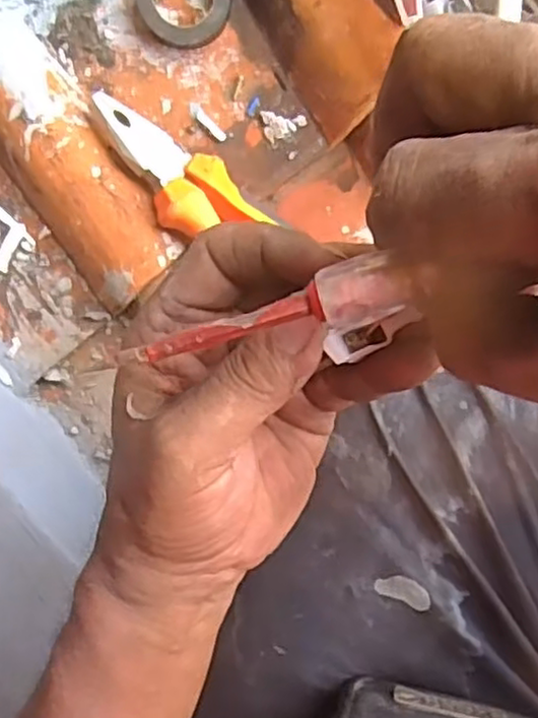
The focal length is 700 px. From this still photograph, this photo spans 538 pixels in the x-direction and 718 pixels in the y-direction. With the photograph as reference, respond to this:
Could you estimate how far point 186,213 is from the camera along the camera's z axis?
0.41m

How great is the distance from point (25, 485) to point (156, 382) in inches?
8.95

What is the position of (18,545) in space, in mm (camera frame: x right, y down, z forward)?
(-153, 114, 427)

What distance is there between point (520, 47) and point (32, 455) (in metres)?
0.39

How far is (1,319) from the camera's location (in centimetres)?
46.8

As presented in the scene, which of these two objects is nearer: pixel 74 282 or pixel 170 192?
pixel 170 192

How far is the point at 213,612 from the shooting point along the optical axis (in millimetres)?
282

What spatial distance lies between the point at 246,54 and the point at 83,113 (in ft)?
0.35

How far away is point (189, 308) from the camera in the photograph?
0.826 ft

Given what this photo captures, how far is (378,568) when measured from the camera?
334 mm

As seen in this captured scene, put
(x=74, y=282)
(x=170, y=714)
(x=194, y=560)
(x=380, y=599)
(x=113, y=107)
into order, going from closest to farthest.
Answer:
(x=194, y=560) → (x=170, y=714) → (x=380, y=599) → (x=113, y=107) → (x=74, y=282)

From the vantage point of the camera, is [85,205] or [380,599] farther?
[85,205]

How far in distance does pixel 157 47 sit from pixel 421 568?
34.0cm

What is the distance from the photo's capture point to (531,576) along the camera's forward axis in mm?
341

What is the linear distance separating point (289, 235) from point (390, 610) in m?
0.20

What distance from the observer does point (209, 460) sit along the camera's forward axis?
8.83 inches

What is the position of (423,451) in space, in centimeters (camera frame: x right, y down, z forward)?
(7.3, 4.4, 33.6)

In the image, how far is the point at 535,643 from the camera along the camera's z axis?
0.34 m

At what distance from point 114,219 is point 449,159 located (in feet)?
0.98

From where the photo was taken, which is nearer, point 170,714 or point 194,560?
point 194,560

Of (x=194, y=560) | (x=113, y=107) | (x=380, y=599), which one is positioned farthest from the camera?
(x=113, y=107)

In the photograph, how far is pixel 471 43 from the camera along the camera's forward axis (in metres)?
0.16

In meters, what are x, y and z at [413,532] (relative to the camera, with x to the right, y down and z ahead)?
(0.068, 0.082, 0.334)
